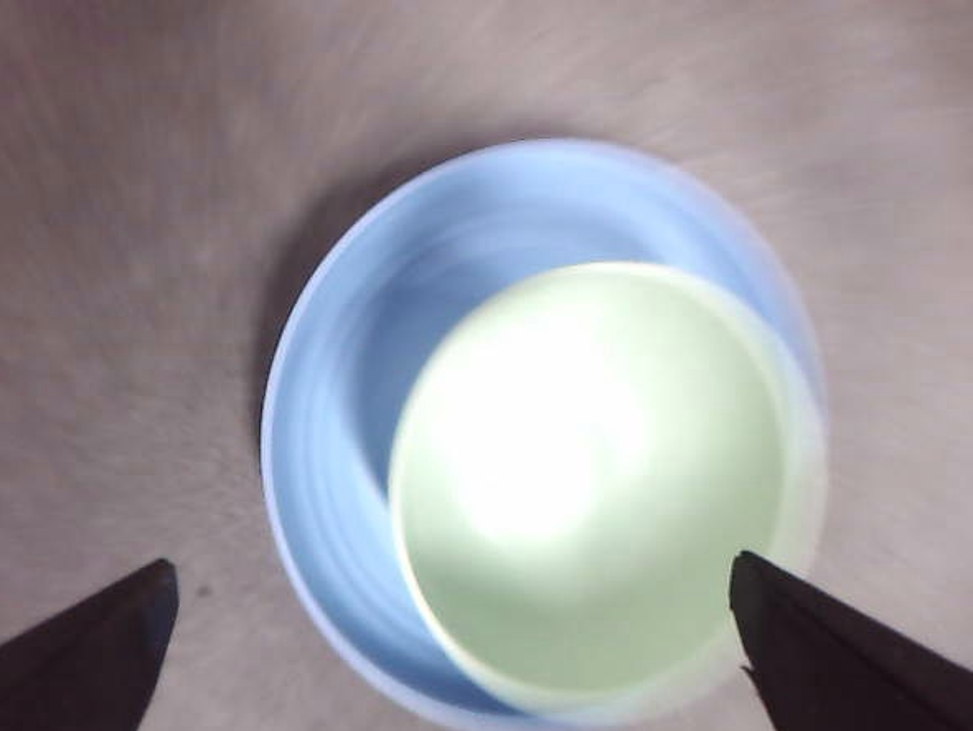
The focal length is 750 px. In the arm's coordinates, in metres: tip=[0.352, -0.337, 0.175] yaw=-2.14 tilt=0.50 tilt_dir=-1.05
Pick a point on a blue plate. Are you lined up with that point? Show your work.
Blue plate: pixel (498, 215)
Spot straight below the gripper: (364, 514)
Gap right in the image ≈ 0.047 m
Gap up in the image ≈ 0.106 m
Image right, in the arm's axes = (cos(yaw), sin(yaw)) = (cos(-2.14), sin(-2.14)) = (-0.539, -0.842)
Image up, in the arm's axes = (-sin(yaw), cos(yaw)) = (0.842, -0.539)
Move = gap right × image right + gap up × image up = 0.047 × (-0.539, -0.842) + 0.106 × (0.842, -0.539) = (0.064, -0.097) m
Target = tip + move = (0.352, -0.337) + (0.064, -0.097) = (0.416, -0.434) m
Length of the move = √(0.064² + (-0.097)²) = 0.116 m
Lined up (within 0.02 m)? 0.116 ≥ 0.02, so no
